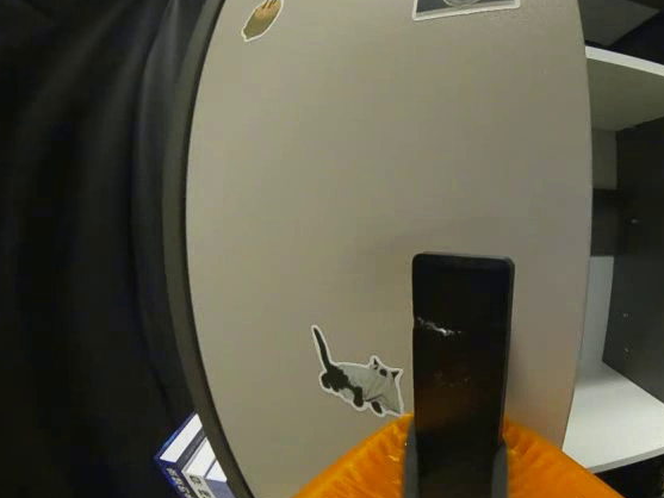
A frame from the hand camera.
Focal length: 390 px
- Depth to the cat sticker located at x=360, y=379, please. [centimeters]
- 15.3 centimeters
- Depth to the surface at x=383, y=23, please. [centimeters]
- 13.7 centimeters
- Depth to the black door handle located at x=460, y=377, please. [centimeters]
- 9.6 centimeters
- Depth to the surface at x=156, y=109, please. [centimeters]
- 66.4 centimeters
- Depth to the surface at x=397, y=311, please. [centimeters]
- 14.6 centimeters
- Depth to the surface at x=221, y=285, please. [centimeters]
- 16.1 centimeters
